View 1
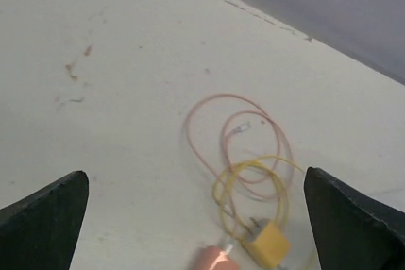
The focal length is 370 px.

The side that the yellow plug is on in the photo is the right.
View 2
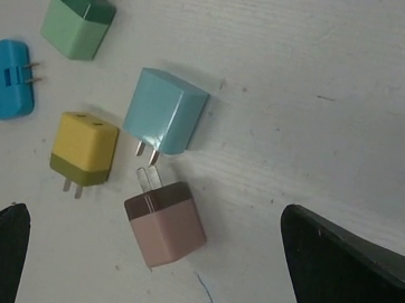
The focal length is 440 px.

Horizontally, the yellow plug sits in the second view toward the left.
